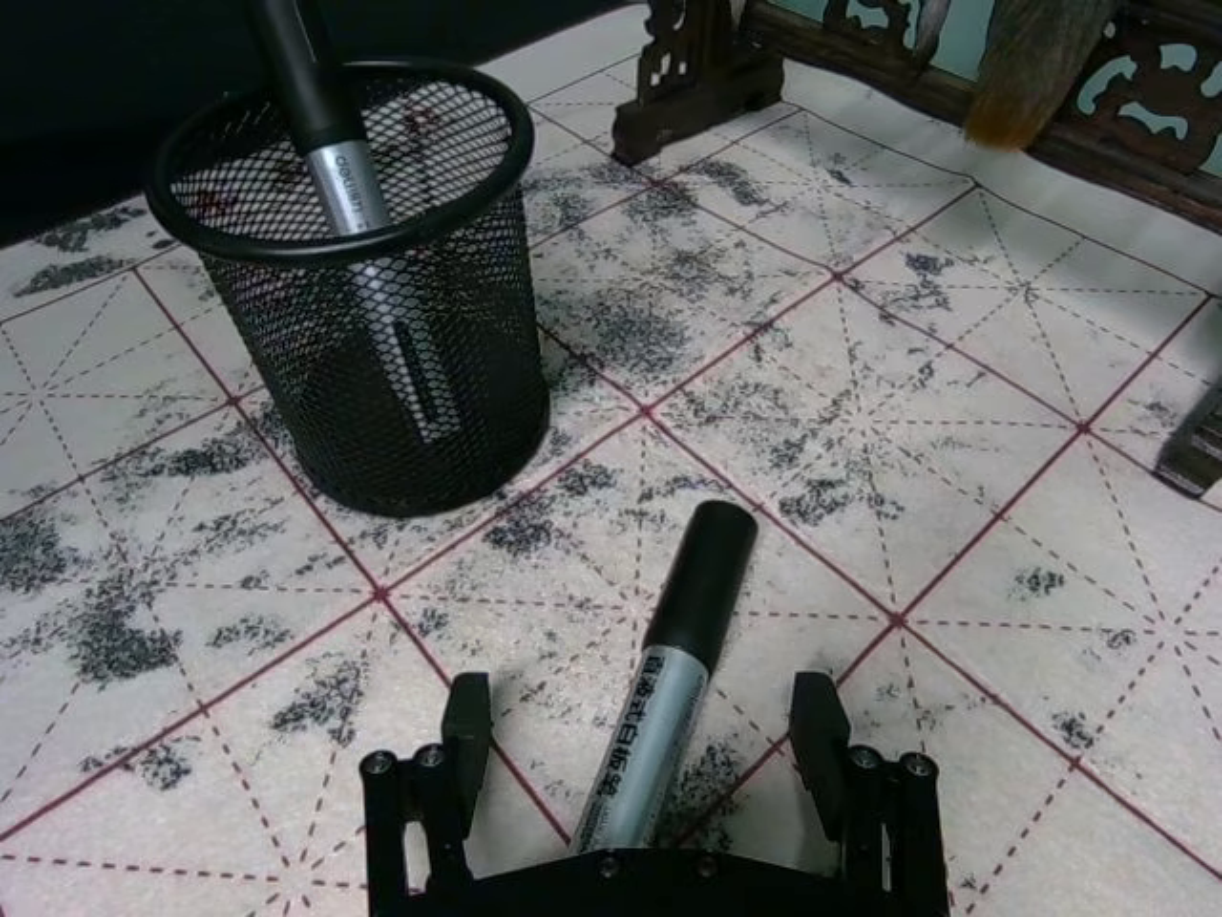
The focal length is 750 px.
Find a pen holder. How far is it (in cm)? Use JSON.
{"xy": [354, 289], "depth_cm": 16.0}
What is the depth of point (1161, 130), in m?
0.226
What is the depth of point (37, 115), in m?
0.387
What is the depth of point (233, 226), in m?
0.202
